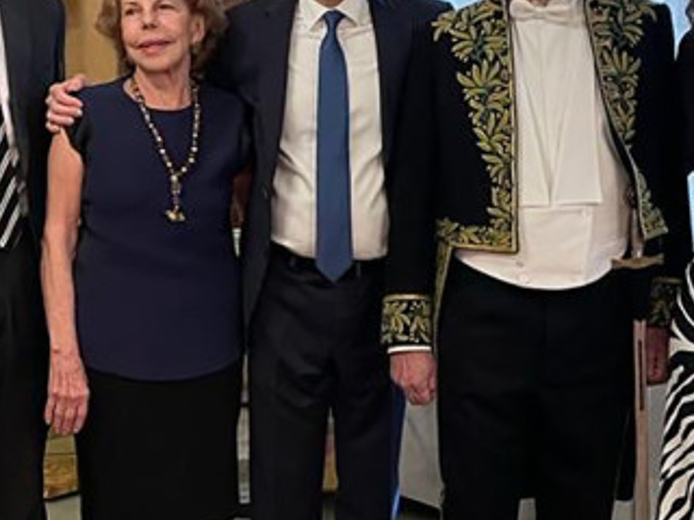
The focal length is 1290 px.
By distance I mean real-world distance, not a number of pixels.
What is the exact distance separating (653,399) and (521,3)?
4.19ft

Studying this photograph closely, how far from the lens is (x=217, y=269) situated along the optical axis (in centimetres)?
224

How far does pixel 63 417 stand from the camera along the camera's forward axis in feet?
7.16

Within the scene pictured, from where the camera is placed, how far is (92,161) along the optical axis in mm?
2146

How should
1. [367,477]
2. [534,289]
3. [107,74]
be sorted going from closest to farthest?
[534,289] < [367,477] < [107,74]

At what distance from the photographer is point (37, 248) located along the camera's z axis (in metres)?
2.34

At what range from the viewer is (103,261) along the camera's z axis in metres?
2.17

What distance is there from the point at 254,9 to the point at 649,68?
28.8 inches

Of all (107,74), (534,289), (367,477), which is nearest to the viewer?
(534,289)

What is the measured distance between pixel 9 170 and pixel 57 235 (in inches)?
7.9

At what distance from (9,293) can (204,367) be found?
0.39m

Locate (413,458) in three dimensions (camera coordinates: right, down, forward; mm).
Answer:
(179, 536, 3498)

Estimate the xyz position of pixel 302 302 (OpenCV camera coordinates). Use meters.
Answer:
(-0.08, 0.08, 2.32)

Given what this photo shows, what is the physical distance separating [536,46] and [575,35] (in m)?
0.06

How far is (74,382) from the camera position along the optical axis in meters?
2.17

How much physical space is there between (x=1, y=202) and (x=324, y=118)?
58cm

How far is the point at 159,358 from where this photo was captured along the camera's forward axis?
2.18 metres

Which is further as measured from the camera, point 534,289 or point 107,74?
point 107,74

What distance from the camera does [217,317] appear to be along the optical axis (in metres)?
2.23

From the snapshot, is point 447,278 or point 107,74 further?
point 107,74

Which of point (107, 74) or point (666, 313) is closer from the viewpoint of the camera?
point (666, 313)

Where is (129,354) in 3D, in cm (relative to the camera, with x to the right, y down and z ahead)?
(-36, 16, 217)

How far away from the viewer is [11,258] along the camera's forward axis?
2300 mm
